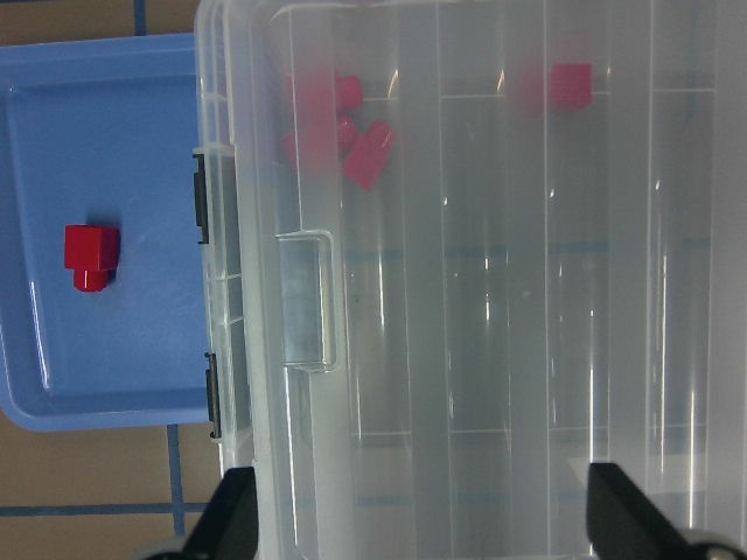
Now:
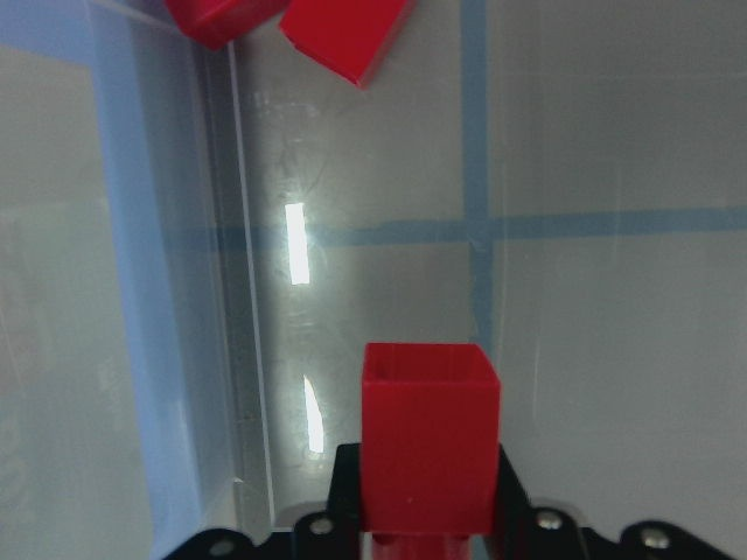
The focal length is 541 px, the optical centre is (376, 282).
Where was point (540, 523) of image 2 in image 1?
on the gripper
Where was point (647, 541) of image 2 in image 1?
on the gripper
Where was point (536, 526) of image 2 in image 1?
on the gripper
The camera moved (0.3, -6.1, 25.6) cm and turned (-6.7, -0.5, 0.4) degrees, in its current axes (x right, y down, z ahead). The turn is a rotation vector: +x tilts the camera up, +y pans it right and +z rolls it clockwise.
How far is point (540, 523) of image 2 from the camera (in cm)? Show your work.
Same point in image 1: it moves with the camera, so can't triangulate
Estimated depth ~ 11.1 cm
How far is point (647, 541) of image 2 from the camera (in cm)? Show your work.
Same point in image 1: it moves with the camera, so can't triangulate
Estimated depth ~ 10.2 cm
